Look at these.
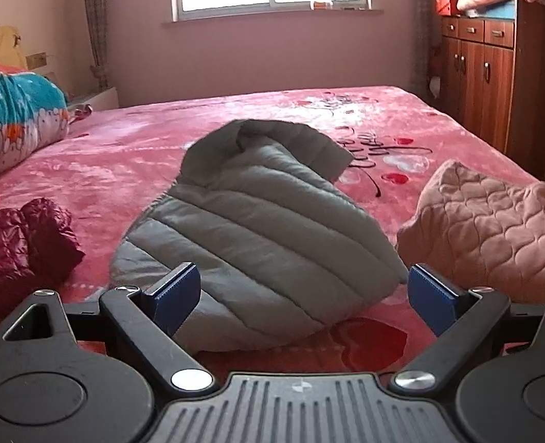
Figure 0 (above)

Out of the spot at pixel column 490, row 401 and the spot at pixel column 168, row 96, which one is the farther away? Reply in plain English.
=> The spot at pixel column 168, row 96 lies farther out.
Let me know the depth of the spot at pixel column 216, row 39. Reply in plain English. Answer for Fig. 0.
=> I'd say 2.28 m.
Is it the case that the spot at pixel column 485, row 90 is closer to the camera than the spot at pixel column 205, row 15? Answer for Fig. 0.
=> yes
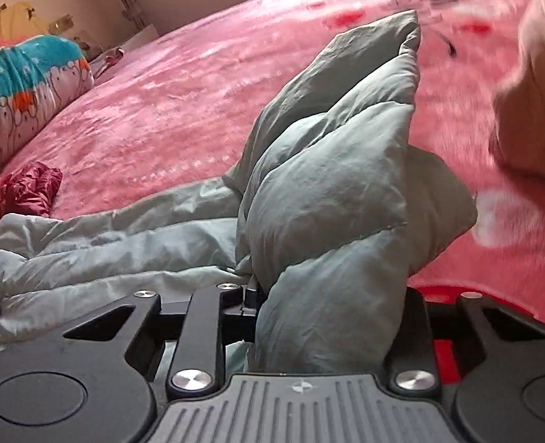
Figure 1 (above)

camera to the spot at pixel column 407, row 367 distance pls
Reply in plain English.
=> It's roughly 0.06 m from the lens.
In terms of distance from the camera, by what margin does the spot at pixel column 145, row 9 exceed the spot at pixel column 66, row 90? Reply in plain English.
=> Looks like 1.14 m.
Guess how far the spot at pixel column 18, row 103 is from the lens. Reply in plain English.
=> Looks like 0.85 m.
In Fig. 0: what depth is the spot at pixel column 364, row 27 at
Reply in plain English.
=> 2.19 m from the camera.
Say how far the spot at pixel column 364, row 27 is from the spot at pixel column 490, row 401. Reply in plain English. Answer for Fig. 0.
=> Somewhere around 2.54 m.
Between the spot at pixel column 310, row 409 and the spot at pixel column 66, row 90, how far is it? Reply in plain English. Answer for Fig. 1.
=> My estimate is 1.24 m.
